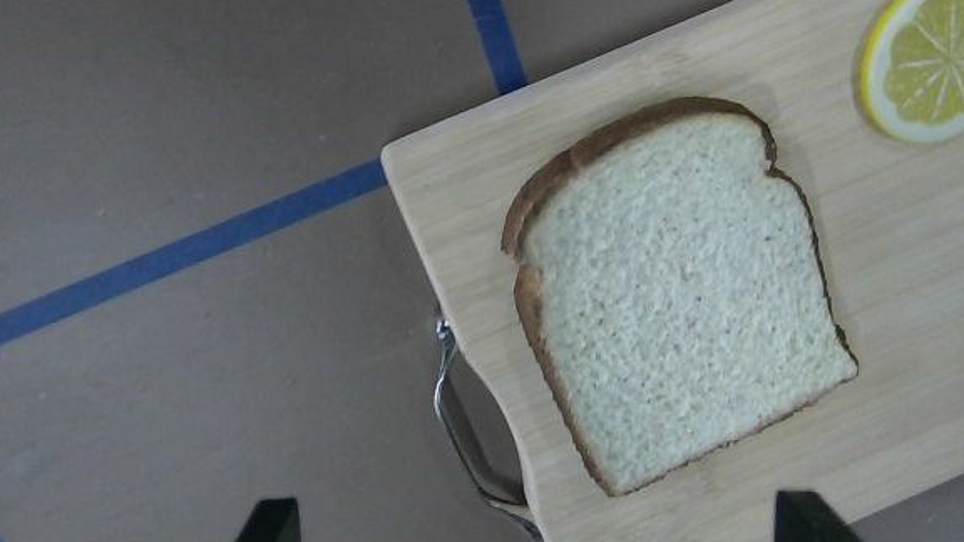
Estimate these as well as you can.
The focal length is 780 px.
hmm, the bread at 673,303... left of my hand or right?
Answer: Right
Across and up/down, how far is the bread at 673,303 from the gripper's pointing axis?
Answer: 5.6 cm right / 2.0 cm up
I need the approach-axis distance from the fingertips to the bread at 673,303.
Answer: ~11.0 cm
